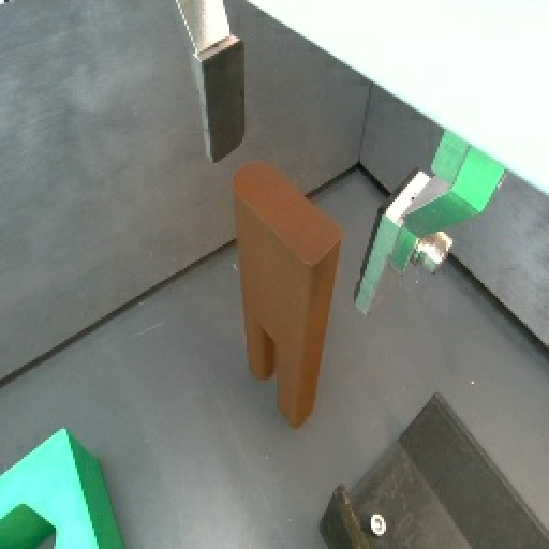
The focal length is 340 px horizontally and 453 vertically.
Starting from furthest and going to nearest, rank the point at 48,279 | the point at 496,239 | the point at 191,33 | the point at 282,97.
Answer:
the point at 282,97 → the point at 496,239 → the point at 48,279 → the point at 191,33

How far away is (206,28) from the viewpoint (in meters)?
0.131

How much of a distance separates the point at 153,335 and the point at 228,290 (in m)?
0.076

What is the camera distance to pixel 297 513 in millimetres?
236

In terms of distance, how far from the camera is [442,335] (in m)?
0.302

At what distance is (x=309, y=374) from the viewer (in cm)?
22.0

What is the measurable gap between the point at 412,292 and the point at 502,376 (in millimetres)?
90

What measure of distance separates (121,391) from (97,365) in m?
0.032

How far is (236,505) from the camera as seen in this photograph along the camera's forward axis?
9.42 inches

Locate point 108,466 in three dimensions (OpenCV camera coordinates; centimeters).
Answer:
(-12.1, 10.8, 25.3)

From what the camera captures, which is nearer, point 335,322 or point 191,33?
point 191,33

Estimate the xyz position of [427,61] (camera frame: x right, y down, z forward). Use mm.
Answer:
(33, -33, 69)

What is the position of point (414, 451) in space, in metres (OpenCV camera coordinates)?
(0.107, 0.096, 0.244)

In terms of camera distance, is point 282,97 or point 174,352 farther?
point 282,97

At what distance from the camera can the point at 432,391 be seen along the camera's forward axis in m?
0.278

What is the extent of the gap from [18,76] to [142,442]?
244 mm

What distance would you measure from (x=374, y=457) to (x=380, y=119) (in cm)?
28.7

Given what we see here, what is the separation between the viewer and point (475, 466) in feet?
0.719

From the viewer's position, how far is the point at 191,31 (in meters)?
0.129

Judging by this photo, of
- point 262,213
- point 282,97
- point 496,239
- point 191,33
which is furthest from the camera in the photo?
point 282,97

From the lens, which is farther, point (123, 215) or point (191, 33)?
point (123, 215)

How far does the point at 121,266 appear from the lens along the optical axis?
0.310 meters

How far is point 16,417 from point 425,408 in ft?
1.054
